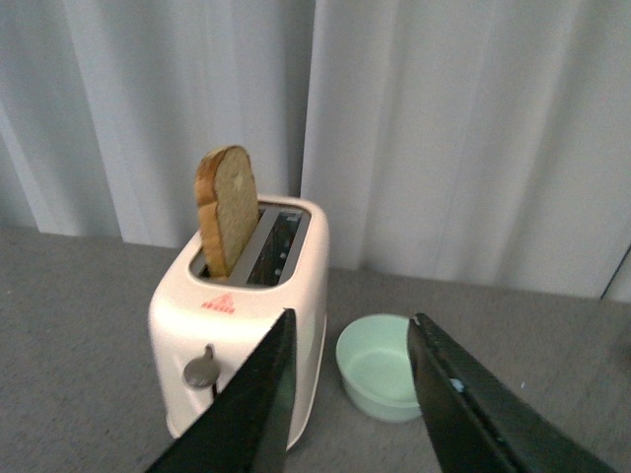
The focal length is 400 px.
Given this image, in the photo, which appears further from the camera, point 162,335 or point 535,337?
point 535,337

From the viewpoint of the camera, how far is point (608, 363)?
0.479 m

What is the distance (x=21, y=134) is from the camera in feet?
1.811

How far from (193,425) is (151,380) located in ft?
1.340

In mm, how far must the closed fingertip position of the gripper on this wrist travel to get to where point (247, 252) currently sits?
267

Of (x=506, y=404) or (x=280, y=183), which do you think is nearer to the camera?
(x=506, y=404)

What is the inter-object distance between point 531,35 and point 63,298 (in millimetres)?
663

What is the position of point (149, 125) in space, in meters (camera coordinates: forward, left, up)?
(0.540, 0.229, 0.161)

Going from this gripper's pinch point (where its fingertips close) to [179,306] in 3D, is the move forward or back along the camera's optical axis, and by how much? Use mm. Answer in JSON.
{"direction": "forward", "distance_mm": 181}

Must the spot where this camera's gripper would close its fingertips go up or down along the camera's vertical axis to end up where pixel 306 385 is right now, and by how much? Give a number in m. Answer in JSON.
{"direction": "down", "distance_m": 0.109}

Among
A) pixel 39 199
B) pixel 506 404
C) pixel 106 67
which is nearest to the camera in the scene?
pixel 506 404

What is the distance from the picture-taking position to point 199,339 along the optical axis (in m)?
0.274

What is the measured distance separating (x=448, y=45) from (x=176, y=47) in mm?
329

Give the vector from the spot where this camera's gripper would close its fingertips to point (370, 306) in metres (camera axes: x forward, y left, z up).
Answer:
(0.449, -0.068, -0.069)

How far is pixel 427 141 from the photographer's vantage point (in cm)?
50.4

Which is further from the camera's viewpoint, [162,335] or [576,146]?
[576,146]

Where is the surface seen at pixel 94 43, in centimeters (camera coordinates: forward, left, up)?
(47.6, 27.0, 24.3)

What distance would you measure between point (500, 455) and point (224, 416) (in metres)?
0.044

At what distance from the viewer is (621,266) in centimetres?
56.7

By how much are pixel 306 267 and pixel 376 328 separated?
17.1cm

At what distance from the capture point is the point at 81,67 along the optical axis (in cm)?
49.6

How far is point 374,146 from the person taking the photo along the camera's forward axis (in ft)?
1.710

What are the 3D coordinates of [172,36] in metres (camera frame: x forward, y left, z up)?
(0.483, 0.177, 0.254)

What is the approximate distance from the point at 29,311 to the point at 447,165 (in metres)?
0.577

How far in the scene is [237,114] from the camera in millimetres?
495

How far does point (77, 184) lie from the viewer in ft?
2.044

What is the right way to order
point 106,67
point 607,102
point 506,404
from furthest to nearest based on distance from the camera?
point 106,67 → point 607,102 → point 506,404
